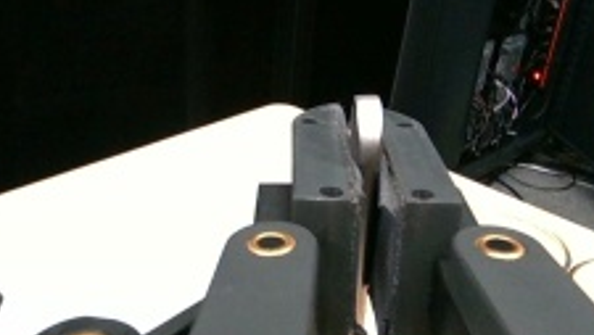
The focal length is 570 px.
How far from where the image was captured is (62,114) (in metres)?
1.29

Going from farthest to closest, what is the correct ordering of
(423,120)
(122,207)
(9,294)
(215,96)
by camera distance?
(423,120)
(215,96)
(122,207)
(9,294)

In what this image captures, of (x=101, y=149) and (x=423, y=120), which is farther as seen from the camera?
(x=423, y=120)

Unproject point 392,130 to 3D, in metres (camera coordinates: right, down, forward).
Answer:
(0.017, -0.007, 0.102)

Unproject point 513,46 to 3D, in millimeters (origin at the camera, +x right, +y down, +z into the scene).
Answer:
(699, -393, 1821)

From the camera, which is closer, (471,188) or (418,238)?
(418,238)

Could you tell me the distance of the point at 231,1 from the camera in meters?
1.47

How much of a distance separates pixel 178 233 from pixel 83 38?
94.0 cm

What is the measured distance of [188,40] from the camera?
143.3cm

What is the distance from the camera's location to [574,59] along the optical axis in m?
1.84

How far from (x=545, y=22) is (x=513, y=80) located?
0.22 metres

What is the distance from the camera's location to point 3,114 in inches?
47.20

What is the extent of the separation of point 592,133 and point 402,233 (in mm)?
1910

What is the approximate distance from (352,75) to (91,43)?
665mm

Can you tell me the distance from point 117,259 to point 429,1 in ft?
4.14

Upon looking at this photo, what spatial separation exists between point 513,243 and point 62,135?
1362 millimetres

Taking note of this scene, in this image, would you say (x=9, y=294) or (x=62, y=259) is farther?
(x=62, y=259)

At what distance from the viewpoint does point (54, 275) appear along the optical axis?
1.300ft

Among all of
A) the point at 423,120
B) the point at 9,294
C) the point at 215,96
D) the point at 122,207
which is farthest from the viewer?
the point at 423,120

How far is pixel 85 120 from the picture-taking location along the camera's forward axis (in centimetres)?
133.2

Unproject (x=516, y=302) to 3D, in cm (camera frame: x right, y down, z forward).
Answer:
(2.4, 1.5, 6.3)

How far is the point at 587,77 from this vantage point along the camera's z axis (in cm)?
179.0

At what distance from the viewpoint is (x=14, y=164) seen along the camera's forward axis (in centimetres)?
126.1
